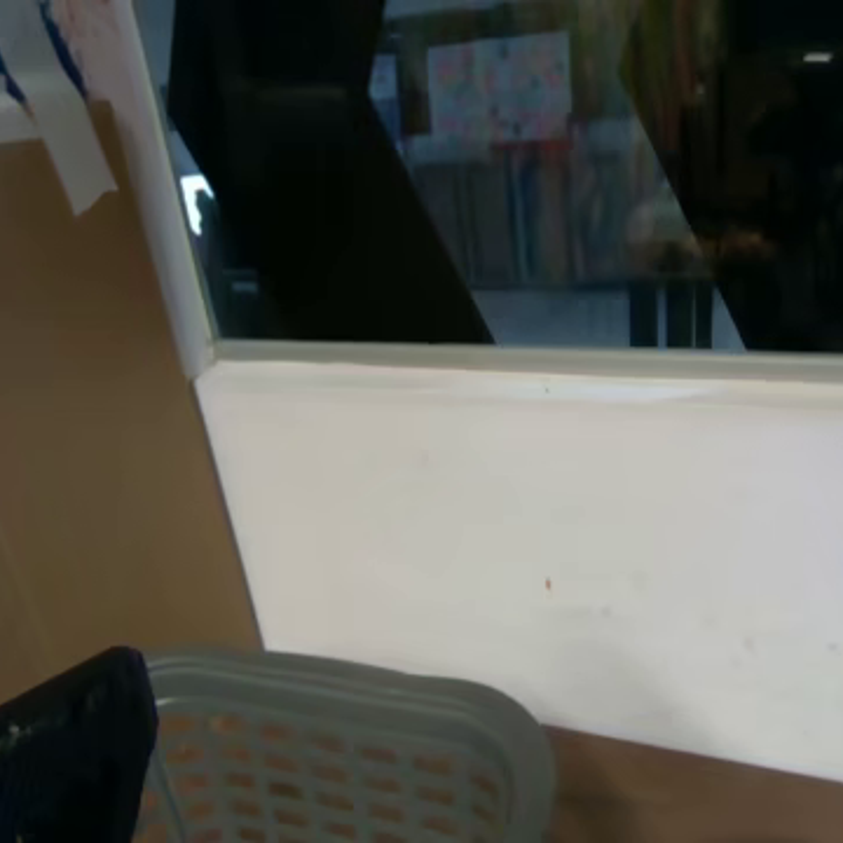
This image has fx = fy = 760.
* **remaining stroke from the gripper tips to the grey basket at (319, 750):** 25 centimeters.
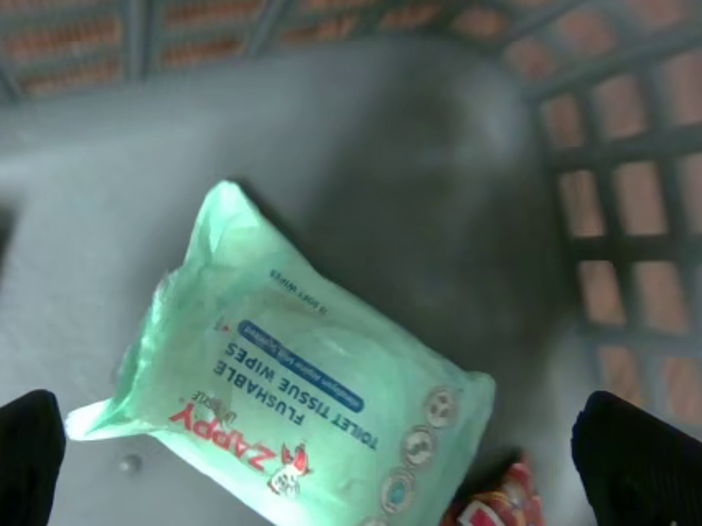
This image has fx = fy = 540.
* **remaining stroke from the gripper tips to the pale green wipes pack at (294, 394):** 5 centimeters.
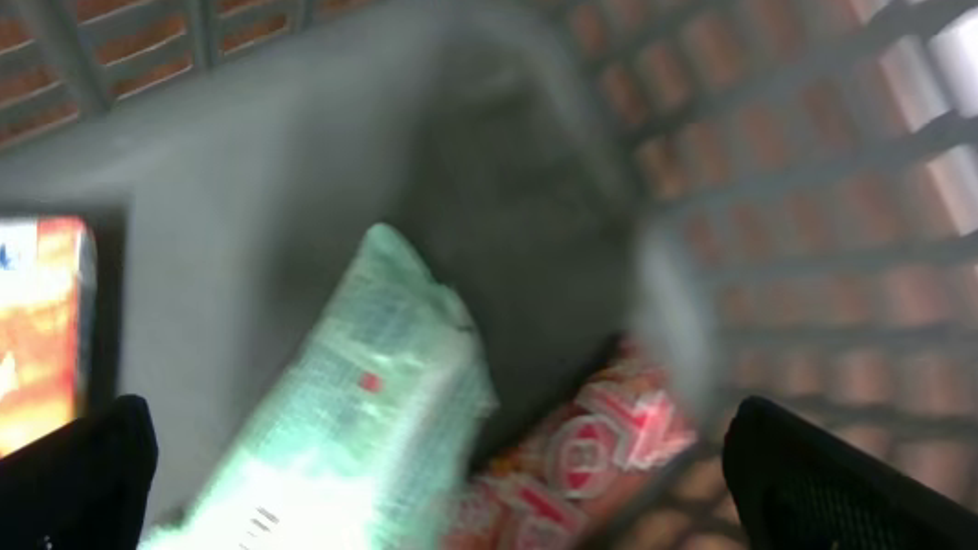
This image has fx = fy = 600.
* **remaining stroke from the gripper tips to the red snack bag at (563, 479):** 9 centimeters.
